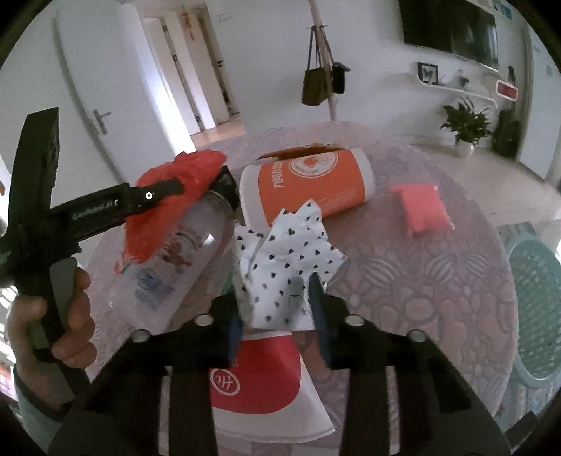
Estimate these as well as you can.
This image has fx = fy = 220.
> Tell me if the coat stand near x=332, y=110 is nearer to the camera than 190 cm.
Yes
> Distance from the surface at x=324, y=365 to the surface at x=177, y=64? Report lengths in cm. Tell me briefly.
~336 cm
> What distance is the orange paper cup near x=309, y=185 from the camera at? Report lengths in cm. Answer in a sentence.
I'd estimate 17 cm.
> Which of these is closer to the viewer: the table near x=420, y=298 or the pink packet near x=420, y=210? Tell me briefly.
Should be the table.
